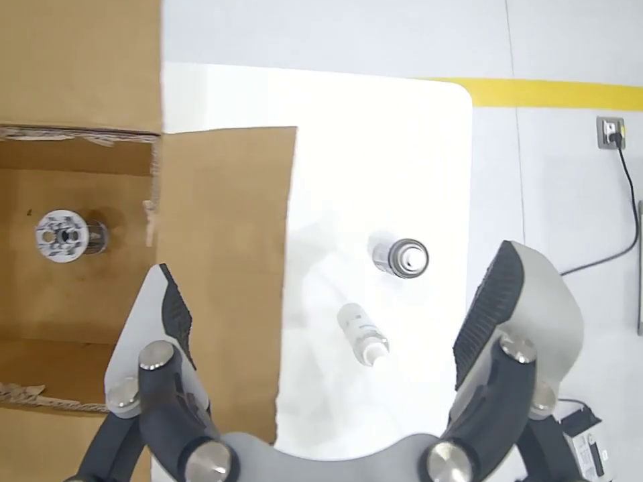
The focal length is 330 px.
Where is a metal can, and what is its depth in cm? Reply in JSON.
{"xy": [403, 257], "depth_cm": 34.8}
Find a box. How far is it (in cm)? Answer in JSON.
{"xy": [42, 63], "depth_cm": 23.3}
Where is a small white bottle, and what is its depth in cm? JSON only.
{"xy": [370, 346], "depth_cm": 33.3}
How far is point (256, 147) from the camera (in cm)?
23.0
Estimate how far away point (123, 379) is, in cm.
8.0
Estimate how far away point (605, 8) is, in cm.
117.5
